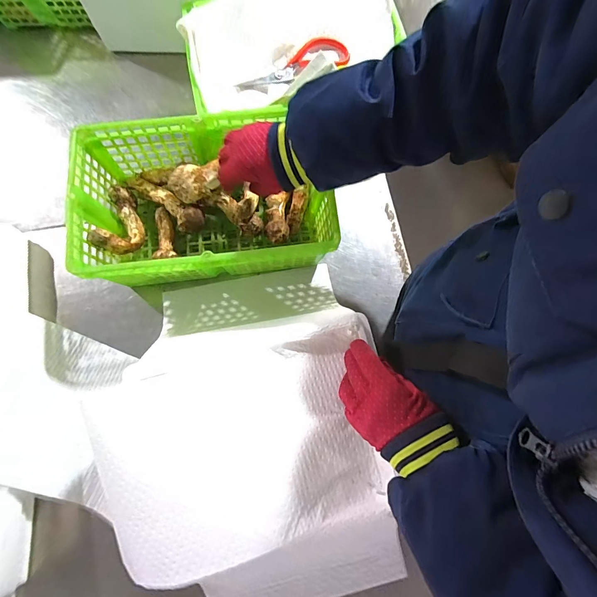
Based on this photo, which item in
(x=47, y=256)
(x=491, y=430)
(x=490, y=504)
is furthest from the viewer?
(x=47, y=256)

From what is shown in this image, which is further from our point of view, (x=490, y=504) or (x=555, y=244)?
(x=490, y=504)

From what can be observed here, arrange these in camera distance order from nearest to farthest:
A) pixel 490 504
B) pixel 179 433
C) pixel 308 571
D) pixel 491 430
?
1. pixel 490 504
2. pixel 491 430
3. pixel 179 433
4. pixel 308 571

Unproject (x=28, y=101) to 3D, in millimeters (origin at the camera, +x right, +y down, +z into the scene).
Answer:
(-474, -346, 579)

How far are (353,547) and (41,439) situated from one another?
455mm

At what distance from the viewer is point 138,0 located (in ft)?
1.838

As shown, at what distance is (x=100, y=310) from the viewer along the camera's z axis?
1.686 ft

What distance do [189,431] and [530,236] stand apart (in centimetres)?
36.1

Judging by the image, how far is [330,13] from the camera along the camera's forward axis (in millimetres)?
542

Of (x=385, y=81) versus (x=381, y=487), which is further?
(x=381, y=487)

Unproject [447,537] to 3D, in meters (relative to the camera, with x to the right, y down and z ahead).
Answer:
(0.111, 0.179, 0.246)

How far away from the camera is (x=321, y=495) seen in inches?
14.33

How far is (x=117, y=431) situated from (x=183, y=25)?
538 mm

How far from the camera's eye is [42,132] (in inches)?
22.64

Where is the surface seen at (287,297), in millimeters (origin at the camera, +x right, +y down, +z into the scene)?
(-17, -1, 521)

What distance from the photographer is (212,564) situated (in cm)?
32.9

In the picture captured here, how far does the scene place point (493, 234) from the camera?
356 mm

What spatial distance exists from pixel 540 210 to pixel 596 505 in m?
0.136

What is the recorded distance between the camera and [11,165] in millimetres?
565

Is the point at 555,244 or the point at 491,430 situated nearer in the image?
the point at 555,244

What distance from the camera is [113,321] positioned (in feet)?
1.676

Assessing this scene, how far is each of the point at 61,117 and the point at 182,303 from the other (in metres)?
0.406

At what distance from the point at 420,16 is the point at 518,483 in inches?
55.19
